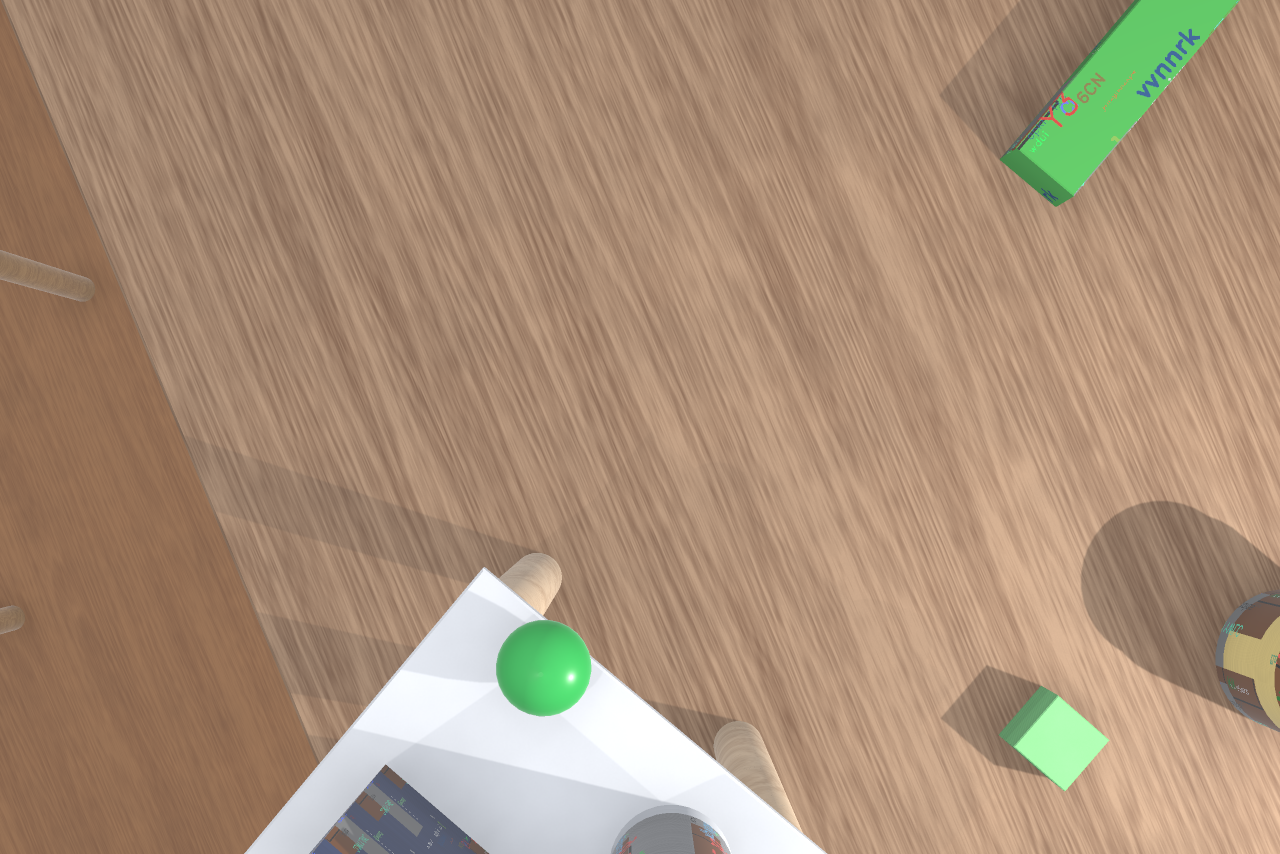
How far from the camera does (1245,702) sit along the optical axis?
2.929 feet

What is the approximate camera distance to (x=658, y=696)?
929 millimetres

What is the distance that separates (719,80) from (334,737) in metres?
0.452

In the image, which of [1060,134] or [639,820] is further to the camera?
[1060,134]

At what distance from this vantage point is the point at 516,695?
0.606 meters

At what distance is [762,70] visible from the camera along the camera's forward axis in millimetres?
936

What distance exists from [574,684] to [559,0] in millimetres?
485

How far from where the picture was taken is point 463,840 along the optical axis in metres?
0.626

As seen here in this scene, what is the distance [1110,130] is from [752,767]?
41.4 centimetres

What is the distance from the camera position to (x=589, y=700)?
2.094ft

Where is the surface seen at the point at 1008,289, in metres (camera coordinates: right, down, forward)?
(0.219, -0.082, 0.934)

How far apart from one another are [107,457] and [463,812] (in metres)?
1.266

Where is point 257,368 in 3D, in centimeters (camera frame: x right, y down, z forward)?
(-22.7, -3.5, 93.3)

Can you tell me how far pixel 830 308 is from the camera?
3.063ft

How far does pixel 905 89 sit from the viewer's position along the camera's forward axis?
0.936 m

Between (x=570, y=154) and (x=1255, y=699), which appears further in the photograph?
(x=570, y=154)

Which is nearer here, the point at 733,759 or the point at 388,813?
the point at 388,813

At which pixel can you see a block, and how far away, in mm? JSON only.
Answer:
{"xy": [1053, 737], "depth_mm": 891}
